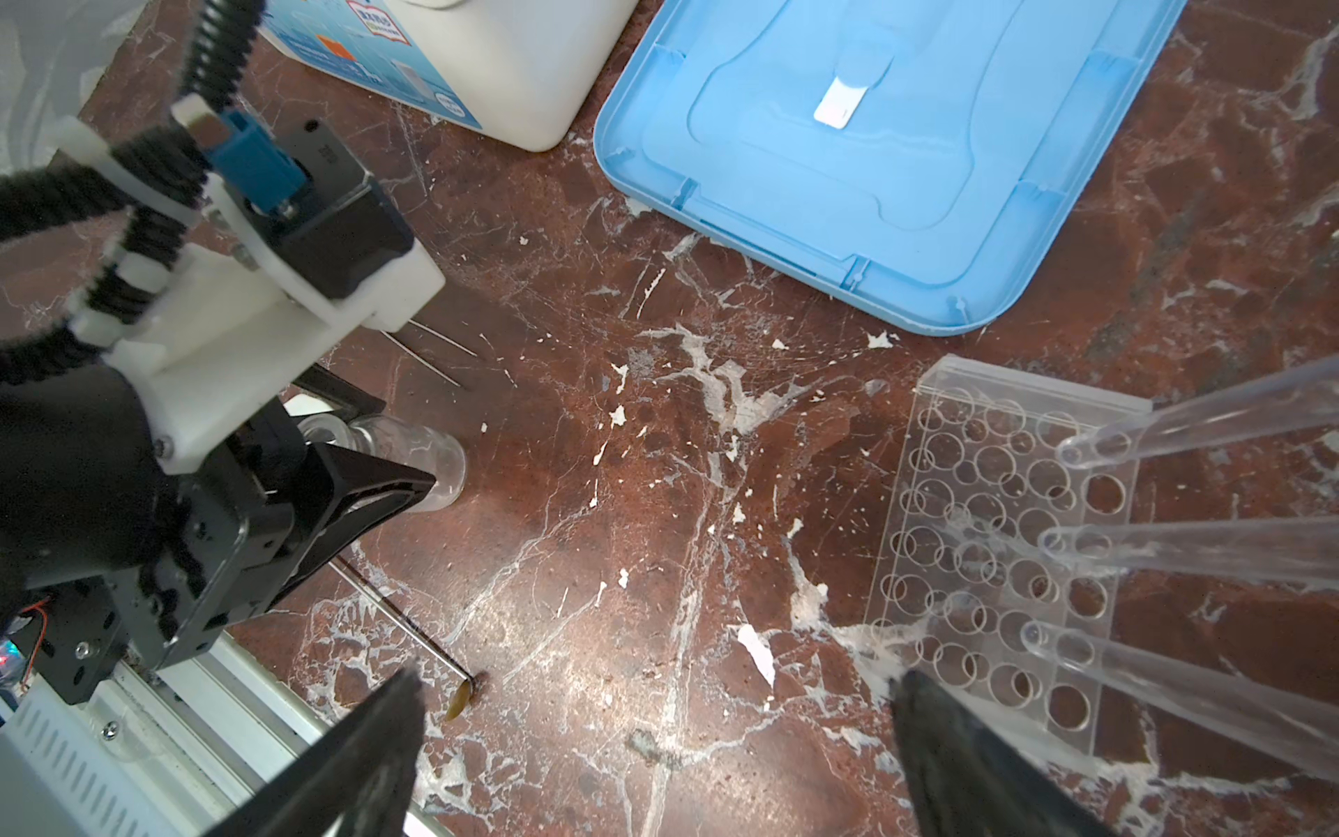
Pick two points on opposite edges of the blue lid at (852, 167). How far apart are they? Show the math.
Real size ≈ 25.3 cm
Edges: (603, 167), (1094, 167)
Size in the image = 1094 - 603 = 491 px
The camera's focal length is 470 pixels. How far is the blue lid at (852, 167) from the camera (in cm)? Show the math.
Depth = focal length × real size / size in the image = 470 × 25.3 / 491 = 24.2 cm
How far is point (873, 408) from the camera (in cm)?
23.8
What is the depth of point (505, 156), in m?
0.316
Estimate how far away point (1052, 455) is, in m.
0.213
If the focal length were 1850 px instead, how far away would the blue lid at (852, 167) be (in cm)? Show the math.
Depth = focal length × real size / size in the image = 1850 × 25.3 / 491 = 95.3 cm
